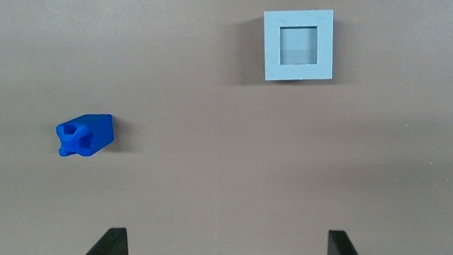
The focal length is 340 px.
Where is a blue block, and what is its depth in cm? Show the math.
Position in the image: (299, 36)
Edges: (264, 45), (332, 45)
Apparent span = 332 - 264 = 68 px
True span ~ 9.0 cm
Depth = focal length * true span / apparent span = 340 * 9.0 / 68 = 45.0 cm
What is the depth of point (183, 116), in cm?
55.0
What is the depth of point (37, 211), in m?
0.581
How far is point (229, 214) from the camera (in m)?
0.583
